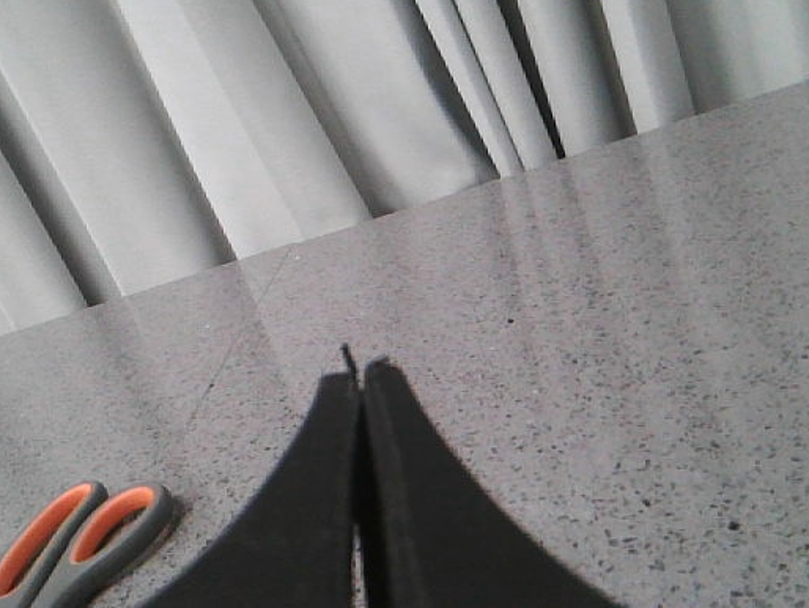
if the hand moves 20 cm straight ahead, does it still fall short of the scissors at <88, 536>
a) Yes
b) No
b
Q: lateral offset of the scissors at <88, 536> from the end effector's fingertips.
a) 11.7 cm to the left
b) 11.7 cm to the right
a
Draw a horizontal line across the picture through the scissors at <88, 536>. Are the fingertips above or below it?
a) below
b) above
b
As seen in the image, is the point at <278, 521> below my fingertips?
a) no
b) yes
b
